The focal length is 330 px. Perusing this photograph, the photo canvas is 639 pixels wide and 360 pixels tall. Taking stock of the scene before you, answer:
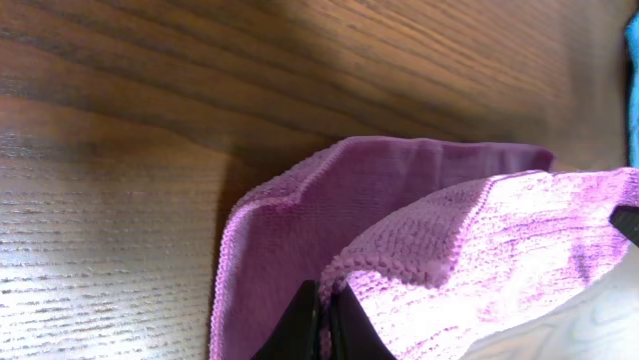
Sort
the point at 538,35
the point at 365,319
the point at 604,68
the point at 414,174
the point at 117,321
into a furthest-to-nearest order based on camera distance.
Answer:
the point at 604,68
the point at 538,35
the point at 414,174
the point at 117,321
the point at 365,319

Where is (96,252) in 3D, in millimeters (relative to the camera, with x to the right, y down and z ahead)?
(-85, 27, 121)

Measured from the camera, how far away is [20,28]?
102 millimetres

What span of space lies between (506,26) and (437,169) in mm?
139

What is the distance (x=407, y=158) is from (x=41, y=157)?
172 mm

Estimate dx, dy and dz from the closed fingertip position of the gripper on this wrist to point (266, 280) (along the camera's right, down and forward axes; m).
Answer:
(-0.026, 0.015, 0.062)

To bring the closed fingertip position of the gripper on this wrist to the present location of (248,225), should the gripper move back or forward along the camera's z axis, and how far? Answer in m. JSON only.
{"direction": "forward", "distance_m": 0.054}

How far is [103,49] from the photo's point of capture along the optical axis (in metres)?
0.114

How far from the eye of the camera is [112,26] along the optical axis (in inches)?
4.51

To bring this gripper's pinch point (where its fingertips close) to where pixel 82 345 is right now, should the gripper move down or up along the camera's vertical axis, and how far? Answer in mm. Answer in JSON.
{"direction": "down", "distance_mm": 30}

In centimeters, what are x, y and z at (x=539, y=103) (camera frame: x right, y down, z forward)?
(20.0, -7.1, 29.5)

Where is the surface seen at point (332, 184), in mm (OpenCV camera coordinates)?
(6, 2, 170)

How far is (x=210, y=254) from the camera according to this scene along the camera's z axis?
14.6cm

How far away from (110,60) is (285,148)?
7.8cm

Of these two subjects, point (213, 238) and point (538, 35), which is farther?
point (538, 35)

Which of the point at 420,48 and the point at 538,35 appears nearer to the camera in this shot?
the point at 420,48

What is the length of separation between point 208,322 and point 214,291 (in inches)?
0.59

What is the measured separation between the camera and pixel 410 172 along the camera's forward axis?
199 millimetres

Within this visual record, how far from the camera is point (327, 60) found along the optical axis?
0.545 feet

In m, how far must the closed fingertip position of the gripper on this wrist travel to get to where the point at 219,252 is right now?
0.070

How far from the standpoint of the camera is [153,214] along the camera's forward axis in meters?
0.131

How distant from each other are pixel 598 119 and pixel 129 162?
0.479 meters

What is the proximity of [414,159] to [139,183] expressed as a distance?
0.149 meters

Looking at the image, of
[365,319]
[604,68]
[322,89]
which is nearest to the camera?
[365,319]

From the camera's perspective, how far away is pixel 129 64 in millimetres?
119

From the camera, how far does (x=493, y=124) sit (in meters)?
0.259
